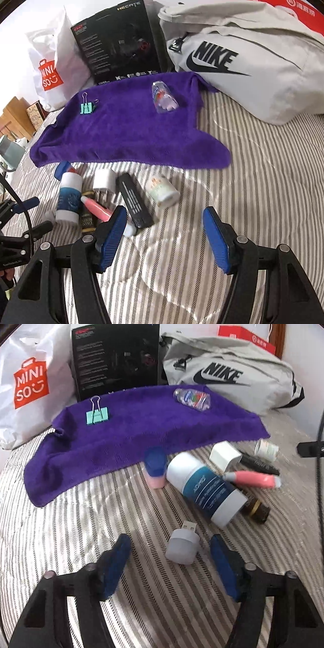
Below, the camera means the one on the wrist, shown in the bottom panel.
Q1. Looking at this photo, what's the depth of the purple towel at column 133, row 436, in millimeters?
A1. Maybe 153 millimeters.

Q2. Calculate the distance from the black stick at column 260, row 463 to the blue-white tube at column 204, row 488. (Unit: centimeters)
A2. Looks like 11.3 centimeters.

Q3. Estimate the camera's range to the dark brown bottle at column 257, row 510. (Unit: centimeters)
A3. Looks like 13.4 centimeters.

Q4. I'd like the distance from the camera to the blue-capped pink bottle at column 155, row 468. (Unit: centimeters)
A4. I'd estimate 13.3 centimeters.

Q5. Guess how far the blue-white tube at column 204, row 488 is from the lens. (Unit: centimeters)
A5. About 12.2 centimeters.

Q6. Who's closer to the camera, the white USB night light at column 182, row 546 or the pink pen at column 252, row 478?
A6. Closer: the white USB night light

